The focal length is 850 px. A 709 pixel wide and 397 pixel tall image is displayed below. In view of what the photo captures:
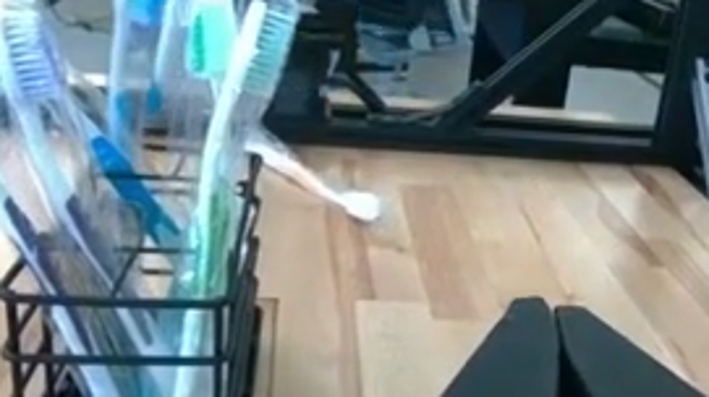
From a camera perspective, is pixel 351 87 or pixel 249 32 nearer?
pixel 249 32

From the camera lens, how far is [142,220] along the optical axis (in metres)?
0.350

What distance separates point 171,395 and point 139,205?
7.5 cm

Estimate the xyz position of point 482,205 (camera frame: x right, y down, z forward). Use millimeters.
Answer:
(104, 5, 669)

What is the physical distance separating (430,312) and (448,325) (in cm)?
1.7

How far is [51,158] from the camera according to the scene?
30.7cm

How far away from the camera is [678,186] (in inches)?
29.21

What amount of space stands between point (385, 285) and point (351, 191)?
15.1cm

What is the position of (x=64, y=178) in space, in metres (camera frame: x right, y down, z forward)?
(-0.099, -0.007, 0.310)

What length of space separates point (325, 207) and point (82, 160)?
1.096 ft

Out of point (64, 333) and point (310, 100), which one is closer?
point (64, 333)

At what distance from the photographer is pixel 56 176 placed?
0.309 metres

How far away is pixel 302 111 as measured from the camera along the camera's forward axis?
2.521 feet

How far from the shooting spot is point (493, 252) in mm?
594

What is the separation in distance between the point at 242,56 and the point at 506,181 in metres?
0.451

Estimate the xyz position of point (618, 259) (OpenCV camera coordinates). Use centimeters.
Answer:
(19.2, 4.5, 59.4)

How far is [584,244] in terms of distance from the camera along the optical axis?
0.614 m

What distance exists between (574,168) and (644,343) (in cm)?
29.6

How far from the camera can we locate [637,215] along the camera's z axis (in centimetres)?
67.5

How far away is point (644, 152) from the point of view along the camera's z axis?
0.791m
